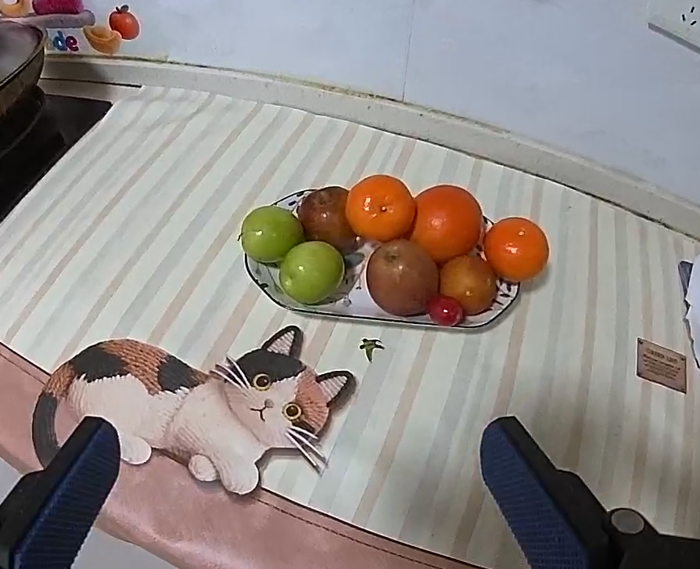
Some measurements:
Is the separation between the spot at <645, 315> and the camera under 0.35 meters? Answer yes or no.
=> no
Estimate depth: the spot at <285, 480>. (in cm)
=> 36.0
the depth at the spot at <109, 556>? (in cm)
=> 90.7
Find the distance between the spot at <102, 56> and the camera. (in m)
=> 0.668
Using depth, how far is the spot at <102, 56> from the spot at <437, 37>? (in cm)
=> 55.2
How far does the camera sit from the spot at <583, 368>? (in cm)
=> 43.3
